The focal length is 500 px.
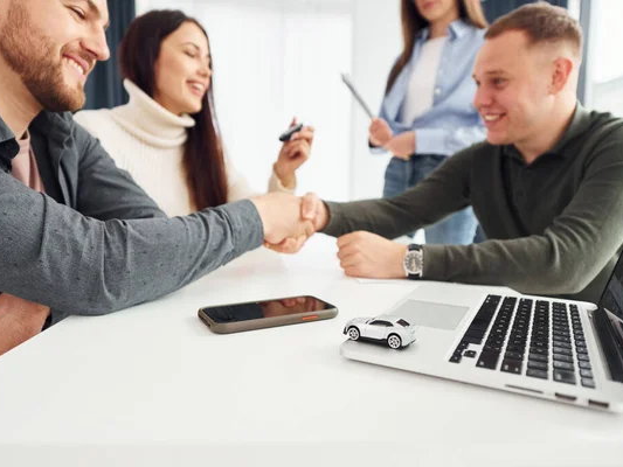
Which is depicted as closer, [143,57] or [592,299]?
[592,299]

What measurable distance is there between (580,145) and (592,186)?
16 cm

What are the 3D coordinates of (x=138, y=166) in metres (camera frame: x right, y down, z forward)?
(-0.58, -0.23, 1.68)

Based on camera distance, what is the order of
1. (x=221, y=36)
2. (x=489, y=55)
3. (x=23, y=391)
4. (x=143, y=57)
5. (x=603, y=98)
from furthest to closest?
(x=221, y=36)
(x=603, y=98)
(x=143, y=57)
(x=489, y=55)
(x=23, y=391)

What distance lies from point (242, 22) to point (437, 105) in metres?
2.35

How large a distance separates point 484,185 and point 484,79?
0.88ft

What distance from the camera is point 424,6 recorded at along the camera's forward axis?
188 centimetres

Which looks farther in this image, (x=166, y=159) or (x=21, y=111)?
(x=166, y=159)

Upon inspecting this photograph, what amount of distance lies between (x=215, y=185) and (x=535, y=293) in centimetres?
104

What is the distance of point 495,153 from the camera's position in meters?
1.35

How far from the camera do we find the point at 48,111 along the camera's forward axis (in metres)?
0.95

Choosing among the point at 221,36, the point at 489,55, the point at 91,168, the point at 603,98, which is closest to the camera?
the point at 91,168

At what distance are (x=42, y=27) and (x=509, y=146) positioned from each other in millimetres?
1079

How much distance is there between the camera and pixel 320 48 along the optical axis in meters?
3.82

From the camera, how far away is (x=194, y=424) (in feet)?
1.32

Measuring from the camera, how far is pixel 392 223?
135 cm

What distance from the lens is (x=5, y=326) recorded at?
2.23 ft

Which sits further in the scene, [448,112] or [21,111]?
[448,112]

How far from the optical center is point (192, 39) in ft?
5.60

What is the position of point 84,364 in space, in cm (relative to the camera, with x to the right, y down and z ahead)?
(-24, 14, 52)

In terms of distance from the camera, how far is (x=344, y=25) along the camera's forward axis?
379cm

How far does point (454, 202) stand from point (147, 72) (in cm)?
112

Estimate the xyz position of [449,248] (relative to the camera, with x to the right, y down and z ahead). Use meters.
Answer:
(0.27, 0.03, 0.99)
